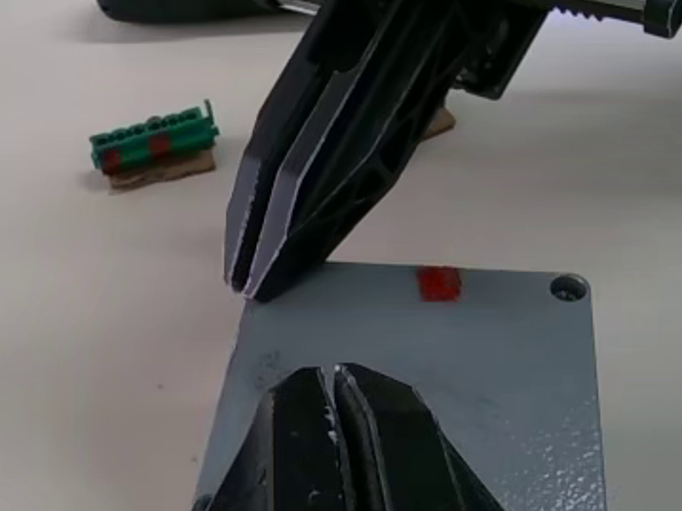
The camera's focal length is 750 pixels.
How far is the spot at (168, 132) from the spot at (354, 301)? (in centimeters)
15.0 centimeters.

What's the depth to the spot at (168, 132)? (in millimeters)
284 millimeters.

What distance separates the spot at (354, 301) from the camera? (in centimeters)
16.3 centimeters.

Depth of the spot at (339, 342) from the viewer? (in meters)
0.156 meters.

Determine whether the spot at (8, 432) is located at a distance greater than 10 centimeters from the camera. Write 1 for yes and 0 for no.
1

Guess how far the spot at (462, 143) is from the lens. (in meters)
0.292 meters.

